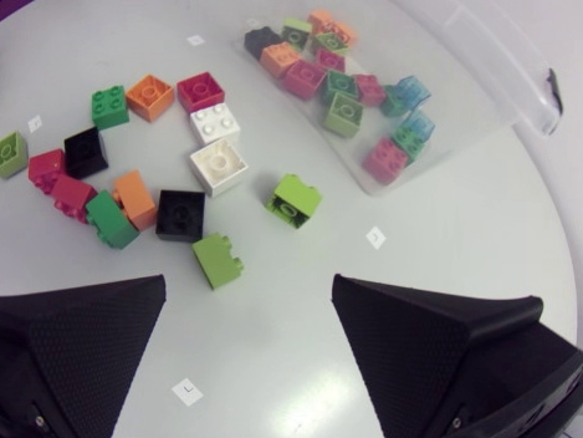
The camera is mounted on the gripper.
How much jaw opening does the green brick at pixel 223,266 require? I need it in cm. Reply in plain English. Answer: Close to 1.9 centimeters.
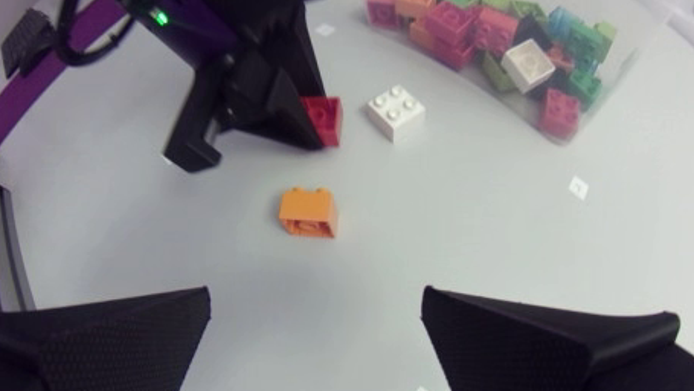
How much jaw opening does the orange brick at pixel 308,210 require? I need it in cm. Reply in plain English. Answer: Close to 3.5 centimeters.
